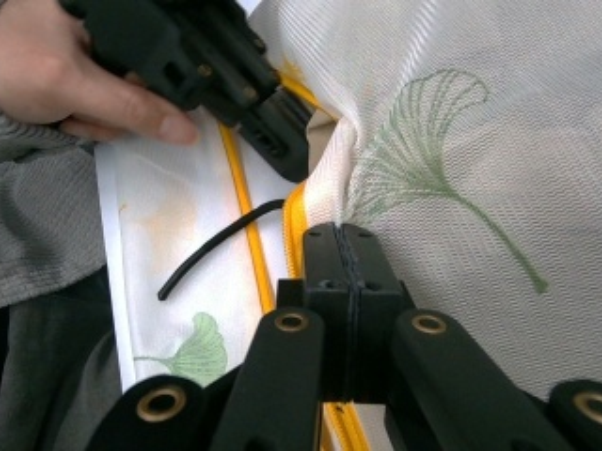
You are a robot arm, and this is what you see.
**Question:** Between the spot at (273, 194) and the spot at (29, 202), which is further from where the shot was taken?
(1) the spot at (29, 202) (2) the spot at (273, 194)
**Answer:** 1

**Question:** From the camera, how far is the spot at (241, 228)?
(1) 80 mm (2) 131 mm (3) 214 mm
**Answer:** 3

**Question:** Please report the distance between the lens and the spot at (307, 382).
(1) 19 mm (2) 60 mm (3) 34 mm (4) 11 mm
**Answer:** 2

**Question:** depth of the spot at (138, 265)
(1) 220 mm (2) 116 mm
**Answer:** 1

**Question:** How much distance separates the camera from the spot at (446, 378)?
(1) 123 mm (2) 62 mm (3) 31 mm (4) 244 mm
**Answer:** 2

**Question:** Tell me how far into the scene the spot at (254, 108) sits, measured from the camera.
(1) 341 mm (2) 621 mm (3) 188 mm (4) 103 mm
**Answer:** 3

